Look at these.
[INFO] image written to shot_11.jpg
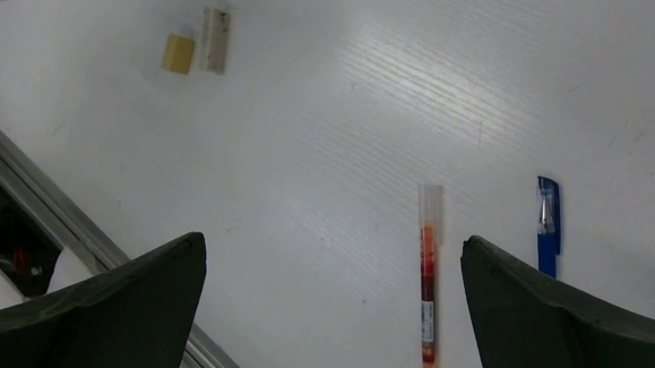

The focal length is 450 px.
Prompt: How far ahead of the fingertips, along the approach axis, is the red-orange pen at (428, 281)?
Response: 7.1 centimeters

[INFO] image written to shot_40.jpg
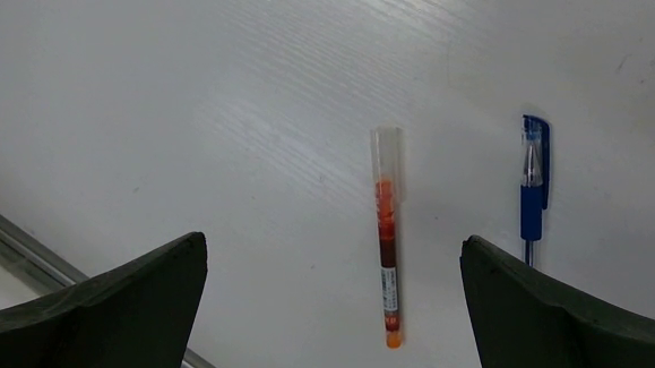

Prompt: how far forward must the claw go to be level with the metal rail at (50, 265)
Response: 11.4 centimeters

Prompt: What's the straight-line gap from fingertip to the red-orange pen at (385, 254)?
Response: 11.9 centimeters

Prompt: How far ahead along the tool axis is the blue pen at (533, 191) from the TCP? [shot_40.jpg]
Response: 6.3 centimeters

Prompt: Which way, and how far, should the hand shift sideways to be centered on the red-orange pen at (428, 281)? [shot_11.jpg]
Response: 6.1 centimeters to the right

